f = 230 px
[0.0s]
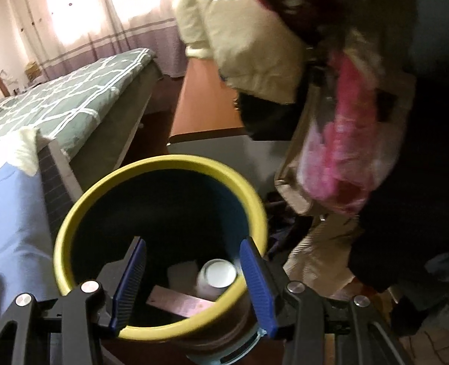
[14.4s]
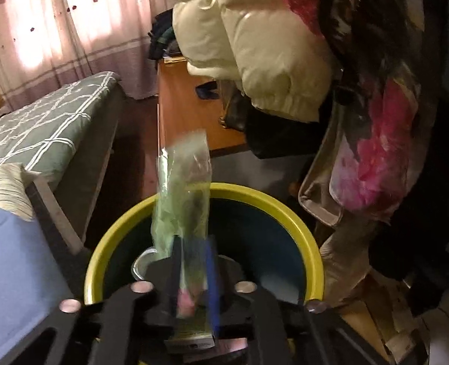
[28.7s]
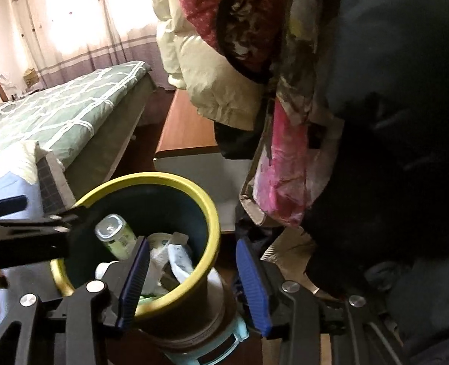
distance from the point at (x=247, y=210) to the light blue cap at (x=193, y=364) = 53.5 cm
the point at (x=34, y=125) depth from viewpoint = 101.0 cm
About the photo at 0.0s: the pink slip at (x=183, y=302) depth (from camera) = 33.7 cm
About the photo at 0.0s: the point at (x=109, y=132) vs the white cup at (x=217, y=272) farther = the point at (x=109, y=132)
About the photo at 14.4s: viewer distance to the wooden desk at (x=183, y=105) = 83.7 cm
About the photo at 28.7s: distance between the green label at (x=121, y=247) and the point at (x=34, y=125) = 126.4 cm
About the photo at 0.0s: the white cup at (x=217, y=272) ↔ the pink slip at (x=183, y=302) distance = 7.7 cm
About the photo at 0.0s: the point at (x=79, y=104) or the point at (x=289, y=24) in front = the point at (x=289, y=24)
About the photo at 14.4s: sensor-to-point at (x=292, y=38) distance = 18.2 cm
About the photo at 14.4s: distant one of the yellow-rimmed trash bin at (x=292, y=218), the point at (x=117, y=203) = the point at (x=117, y=203)
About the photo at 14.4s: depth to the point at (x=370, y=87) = 17.5 cm
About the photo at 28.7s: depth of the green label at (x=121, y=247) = 32.7 cm
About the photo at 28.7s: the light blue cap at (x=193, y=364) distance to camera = 52.2 cm
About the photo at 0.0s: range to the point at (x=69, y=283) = 17.4 cm
